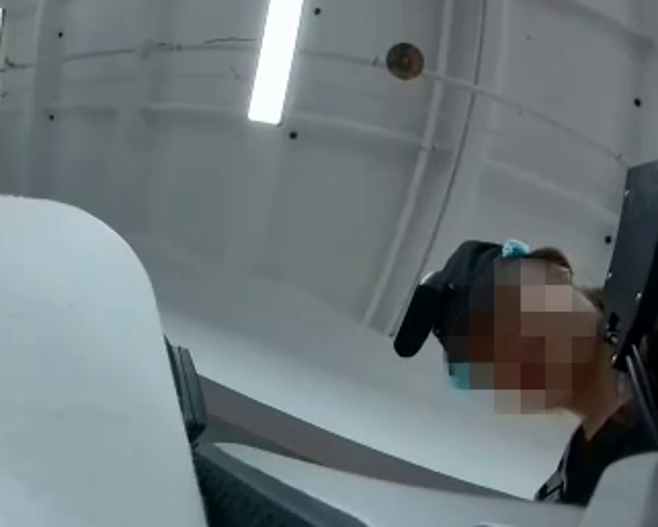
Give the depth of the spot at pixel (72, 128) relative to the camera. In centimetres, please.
242.9

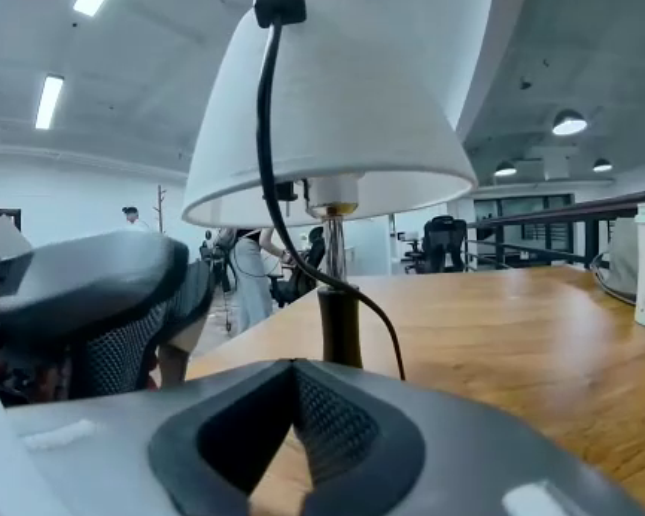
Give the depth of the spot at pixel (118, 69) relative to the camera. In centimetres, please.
174.0

